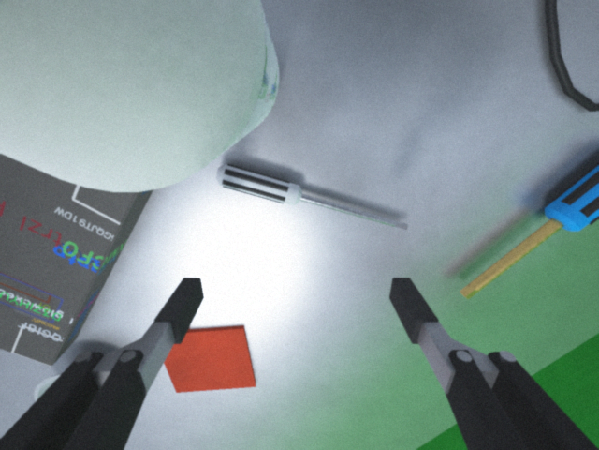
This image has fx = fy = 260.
the screwdriver near [284, 192] z distance from camera: 17.1 centimeters
range to the bottle near [131, 86]: 3.8 centimeters
point [480, 255] depth (from camera): 21.5 centimeters
farther object (point [91, 255] | the tile near [211, 360]): the tile near [211, 360]
point [45, 198] range from camera: 15.4 centimeters
